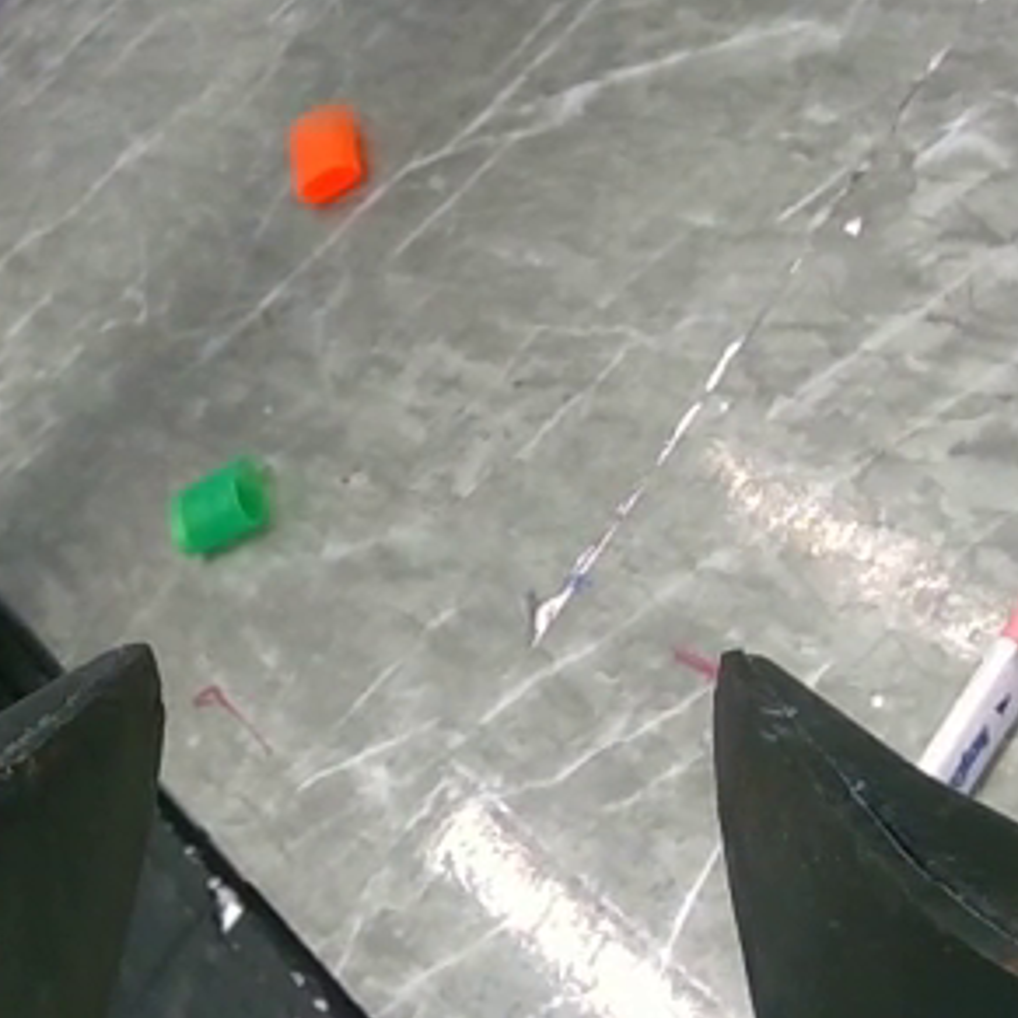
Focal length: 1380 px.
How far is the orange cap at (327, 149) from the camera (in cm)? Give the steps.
Real size ≈ 3.6 cm
Opposite edges: (327, 106), (327, 201)
Size in pixels = 201 - 106 = 95 px
Depth = focal length × real size / size in pixels = 1380 × 3.6 / 95 = 52.3 cm
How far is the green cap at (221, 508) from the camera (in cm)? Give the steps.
Real size ≈ 3.5 cm
Opposite edges: (173, 531), (268, 488)
Size in pixels = √((268 - 173)² + (531 - 488)²) = 104 px
Depth = focal length × real size / size in pixels = 1380 × 3.5 / 104 = 46.4 cm
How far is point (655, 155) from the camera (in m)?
0.432
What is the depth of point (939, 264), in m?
0.365
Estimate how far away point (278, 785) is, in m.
0.419
